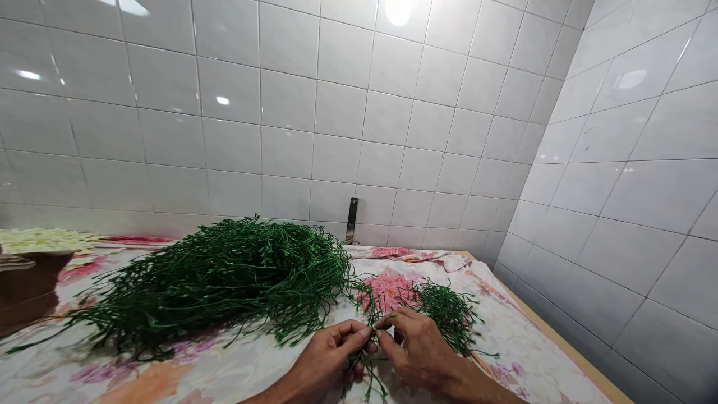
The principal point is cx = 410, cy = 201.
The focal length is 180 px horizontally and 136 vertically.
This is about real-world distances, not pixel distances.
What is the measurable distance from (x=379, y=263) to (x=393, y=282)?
0.11 m

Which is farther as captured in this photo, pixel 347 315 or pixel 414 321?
pixel 347 315

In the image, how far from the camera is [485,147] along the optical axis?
68.2 centimetres

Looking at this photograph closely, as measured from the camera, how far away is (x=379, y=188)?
2.167ft

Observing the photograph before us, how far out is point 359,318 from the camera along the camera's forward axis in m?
0.38

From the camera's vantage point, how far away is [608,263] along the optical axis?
0.49 m

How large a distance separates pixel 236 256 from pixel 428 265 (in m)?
0.49

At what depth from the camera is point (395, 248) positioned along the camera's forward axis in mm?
652

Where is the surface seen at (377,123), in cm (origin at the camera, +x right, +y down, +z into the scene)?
(-10.9, -33.6, 59.0)

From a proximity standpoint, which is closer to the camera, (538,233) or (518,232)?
(538,233)

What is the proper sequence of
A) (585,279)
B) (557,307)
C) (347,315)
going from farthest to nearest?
(557,307) → (585,279) → (347,315)

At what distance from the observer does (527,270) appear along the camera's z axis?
708mm

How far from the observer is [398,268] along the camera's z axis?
574 mm

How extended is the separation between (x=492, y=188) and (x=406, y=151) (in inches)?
15.80

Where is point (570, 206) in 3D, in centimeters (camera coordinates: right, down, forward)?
(52.2, 1.8, 59.3)

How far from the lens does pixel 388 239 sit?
0.73m

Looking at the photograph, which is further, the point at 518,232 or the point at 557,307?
the point at 518,232

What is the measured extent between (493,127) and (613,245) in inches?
23.39

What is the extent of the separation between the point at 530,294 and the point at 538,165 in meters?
0.66

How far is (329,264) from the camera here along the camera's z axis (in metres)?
0.38

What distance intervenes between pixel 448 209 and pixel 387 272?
1.267ft

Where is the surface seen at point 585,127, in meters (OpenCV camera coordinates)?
(0.540, -0.305, 0.561)

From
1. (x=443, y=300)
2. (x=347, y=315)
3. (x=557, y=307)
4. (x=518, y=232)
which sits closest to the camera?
(x=347, y=315)
